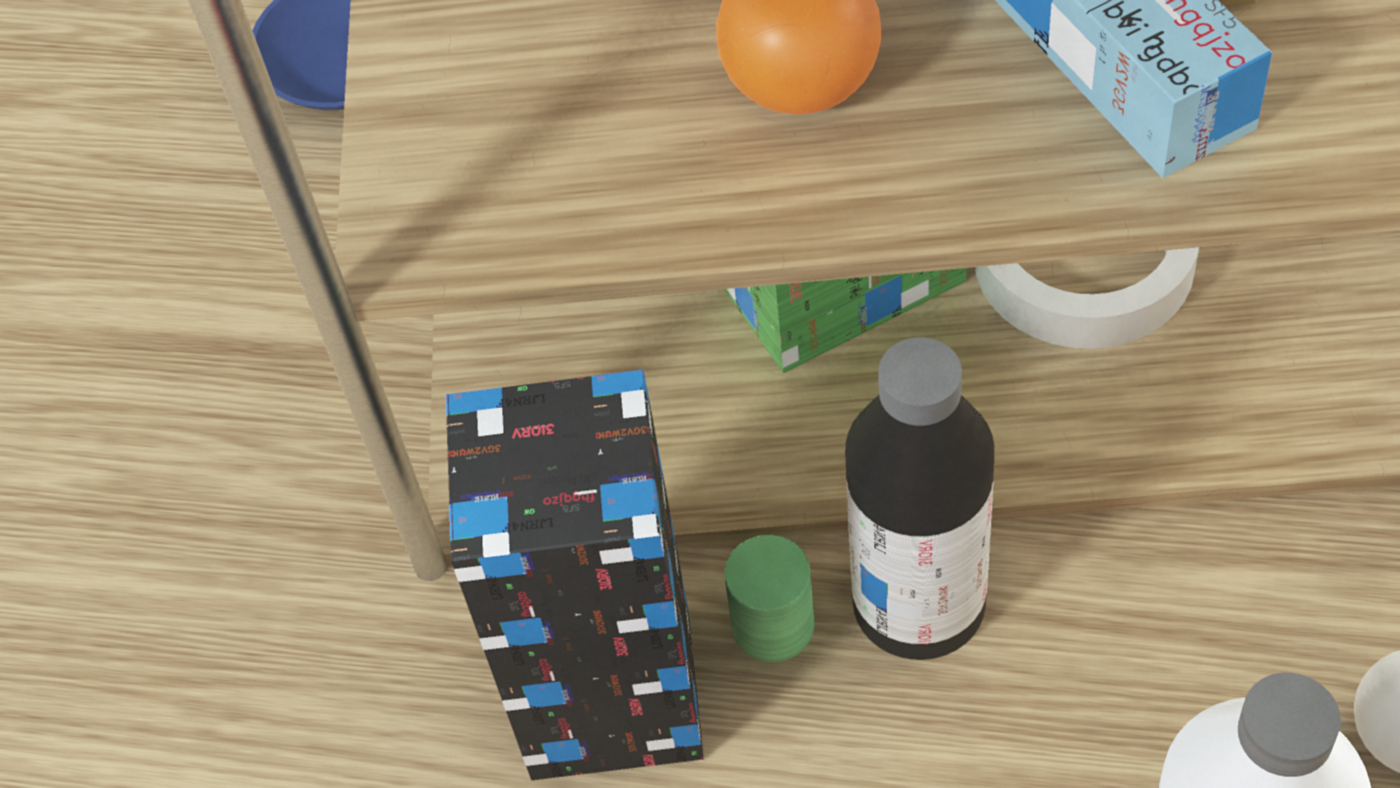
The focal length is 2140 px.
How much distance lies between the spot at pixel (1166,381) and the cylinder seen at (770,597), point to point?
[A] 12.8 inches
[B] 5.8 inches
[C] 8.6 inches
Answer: C
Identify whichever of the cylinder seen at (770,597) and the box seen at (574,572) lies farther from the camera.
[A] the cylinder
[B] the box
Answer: A
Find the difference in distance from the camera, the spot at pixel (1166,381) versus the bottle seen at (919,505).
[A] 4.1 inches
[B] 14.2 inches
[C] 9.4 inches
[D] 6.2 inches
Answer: D
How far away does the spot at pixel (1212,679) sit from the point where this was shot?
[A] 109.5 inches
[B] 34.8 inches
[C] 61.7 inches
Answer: B
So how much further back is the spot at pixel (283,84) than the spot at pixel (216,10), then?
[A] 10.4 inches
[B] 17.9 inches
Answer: B
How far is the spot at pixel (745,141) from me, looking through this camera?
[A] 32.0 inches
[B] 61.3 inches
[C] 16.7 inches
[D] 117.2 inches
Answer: A
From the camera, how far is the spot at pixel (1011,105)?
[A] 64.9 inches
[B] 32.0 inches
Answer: B
